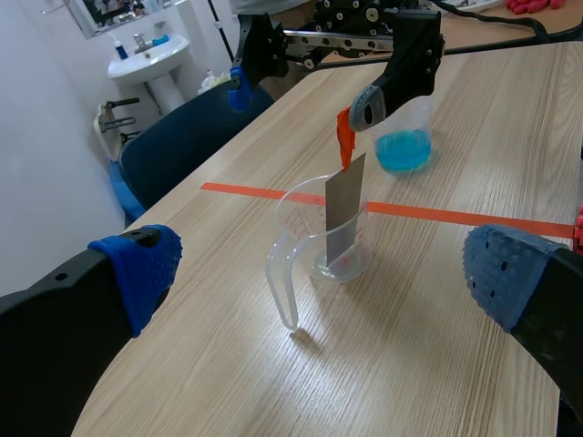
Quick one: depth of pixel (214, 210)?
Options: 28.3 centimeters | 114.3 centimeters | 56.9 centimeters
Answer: 56.9 centimeters
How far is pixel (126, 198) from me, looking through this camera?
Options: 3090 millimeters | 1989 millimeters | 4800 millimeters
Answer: 1989 millimeters
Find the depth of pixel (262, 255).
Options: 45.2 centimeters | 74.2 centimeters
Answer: 45.2 centimeters
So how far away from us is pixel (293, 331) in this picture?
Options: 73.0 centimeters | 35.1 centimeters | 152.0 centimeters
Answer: 35.1 centimeters
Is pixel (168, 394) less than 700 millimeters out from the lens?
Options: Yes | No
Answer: Yes
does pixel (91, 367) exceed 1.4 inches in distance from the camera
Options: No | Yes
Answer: Yes
